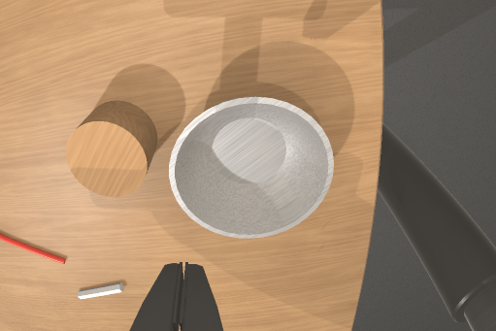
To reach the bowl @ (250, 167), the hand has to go right.
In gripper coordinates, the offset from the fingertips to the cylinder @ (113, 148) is 1.6 in to the left, 0.6 in up and 2.6 in forward.
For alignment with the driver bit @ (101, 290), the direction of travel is left.
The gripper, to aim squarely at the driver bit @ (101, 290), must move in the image down.
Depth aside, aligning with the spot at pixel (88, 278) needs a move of 4.0 in to the left and 5.0 in down.
